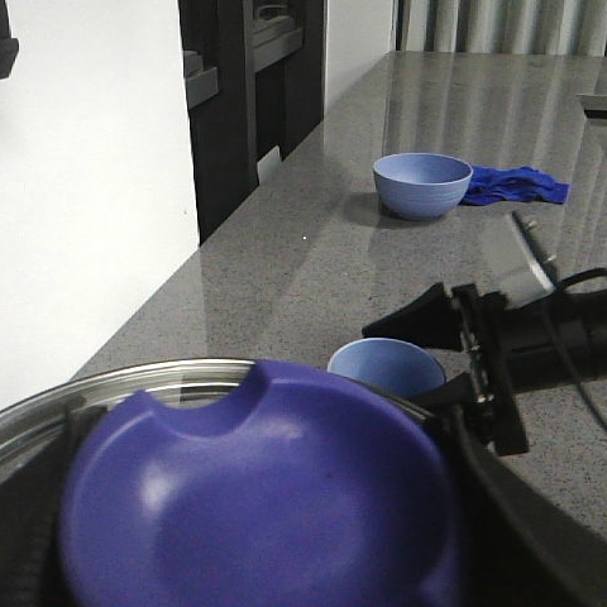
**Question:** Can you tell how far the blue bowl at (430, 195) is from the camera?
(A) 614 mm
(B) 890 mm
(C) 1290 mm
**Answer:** B

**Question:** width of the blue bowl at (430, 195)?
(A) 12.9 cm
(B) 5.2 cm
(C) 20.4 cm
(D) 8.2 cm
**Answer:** A

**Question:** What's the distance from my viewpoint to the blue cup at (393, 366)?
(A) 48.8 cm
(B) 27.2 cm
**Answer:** A

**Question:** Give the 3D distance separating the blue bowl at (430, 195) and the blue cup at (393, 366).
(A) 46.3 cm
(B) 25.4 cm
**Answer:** A

